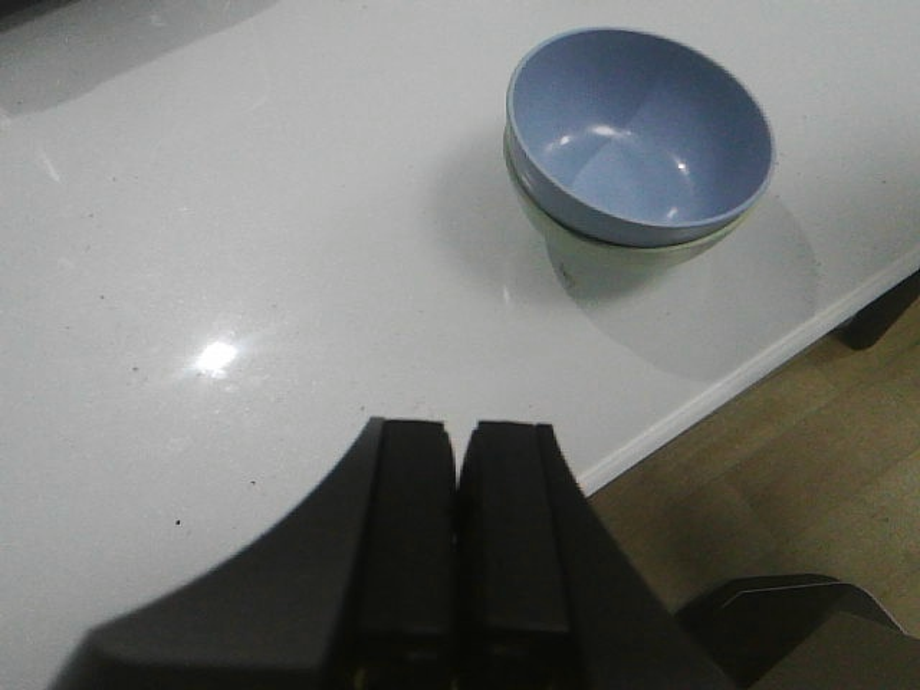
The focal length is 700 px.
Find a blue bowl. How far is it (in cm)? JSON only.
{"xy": [640, 144], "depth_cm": 40.4}
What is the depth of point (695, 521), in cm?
105.3
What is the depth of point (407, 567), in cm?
8.0
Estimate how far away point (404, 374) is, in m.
0.36
